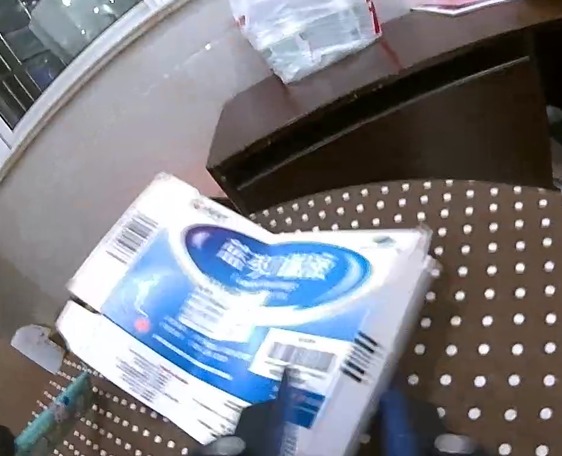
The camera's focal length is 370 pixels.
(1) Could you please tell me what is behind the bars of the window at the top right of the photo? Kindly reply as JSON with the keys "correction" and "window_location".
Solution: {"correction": "The window is not at the top right; it is at the top left.", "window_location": "top left"}
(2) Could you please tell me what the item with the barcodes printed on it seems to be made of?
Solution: Thin cardboard
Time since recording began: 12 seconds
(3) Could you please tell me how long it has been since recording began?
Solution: 12 seconds
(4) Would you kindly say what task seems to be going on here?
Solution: The gripper seems to be reaching for or handling a printed carton.
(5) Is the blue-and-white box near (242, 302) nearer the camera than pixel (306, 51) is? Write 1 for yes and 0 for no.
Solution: 1
